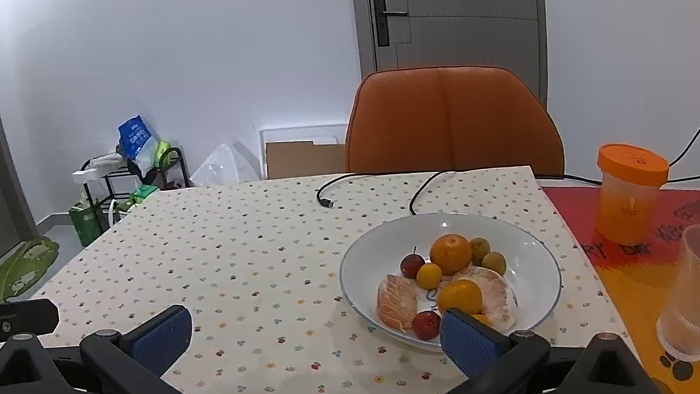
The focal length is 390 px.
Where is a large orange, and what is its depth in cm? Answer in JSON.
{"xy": [451, 254], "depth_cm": 36.2}
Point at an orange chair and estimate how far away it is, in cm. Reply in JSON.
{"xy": [454, 117], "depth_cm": 77.0}
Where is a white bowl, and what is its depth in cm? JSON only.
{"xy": [537, 255], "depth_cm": 33.7}
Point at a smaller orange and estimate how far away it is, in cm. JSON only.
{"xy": [460, 297], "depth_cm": 30.3}
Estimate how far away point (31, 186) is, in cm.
233.1
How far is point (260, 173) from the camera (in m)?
1.963
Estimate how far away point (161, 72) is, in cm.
185.8
